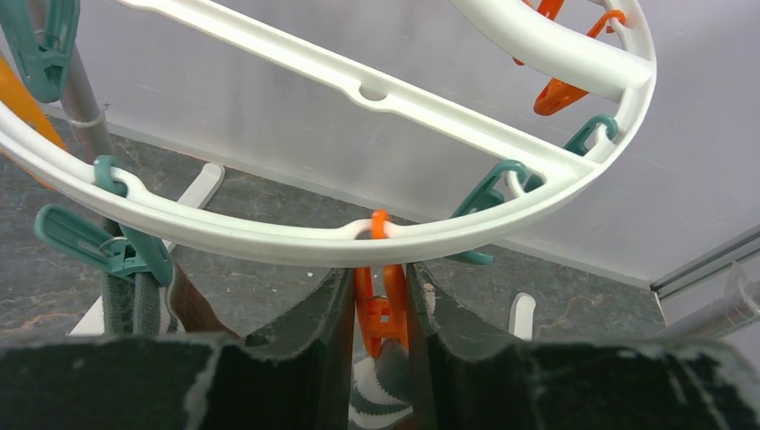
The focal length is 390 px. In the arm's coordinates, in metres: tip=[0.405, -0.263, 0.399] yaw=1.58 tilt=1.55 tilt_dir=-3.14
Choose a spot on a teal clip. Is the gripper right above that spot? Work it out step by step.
Teal clip: at (40, 53)
Spot straight below the gripper: below the picture
Gap right in the picture ≈ -0.162 m
Gap up in the picture ≈ 0.094 m
Picture right, in the arm's axes = (cos(yaw), sin(yaw)) = (cos(1.58), sin(1.58)) = (-0.009, 1.000)
Picture up, in the arm's axes = (-sin(yaw), cos(yaw)) = (-1.000, -0.009)
Move = gap right × picture right + gap up × picture up = -0.162 × (-0.009, 1.000) + 0.094 × (-1.000, -0.009) = (-0.093, -0.163) m
New position = tip + move = (0.405, -0.263) + (-0.093, -0.163) = (0.312, -0.426) m
Distance to move = √((-0.093)² + (-0.163)²) = 0.188 m
Lined up (within 0.02 m)? 0.188 ≥ 0.02, so no
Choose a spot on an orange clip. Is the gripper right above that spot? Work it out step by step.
Orange clip: at (381, 313)
Spot straight below the gripper: below the picture
Gap right in the picture ≈ 0.000 m
Gap up in the picture ≈ -0.020 m (as if seen from straight overhead; perspective puts the point's pixel above the landing spot)
Picture right, in the arm's axes = (cos(yaw), sin(yaw)) = (cos(1.58), sin(1.58)) = (-0.009, 1.000)
Picture up, in the arm's axes = (-sin(yaw), cos(yaw)) = (-1.000, -0.009)
Move = gap right × picture right + gap up × picture up = 0.000 × (-0.009, 1.000) + (-0.020) × (-1.000, -0.009) = (0.020, 0.000) m
New position = tip + move = (0.405, -0.263) + (0.020, 0.000) = (0.425, -0.263) m
Distance to move = √(0.020² + 0.000²) = 0.02000 m
Lined up (within 0.02 m)? 0.02000 ≥ 0.02, so no
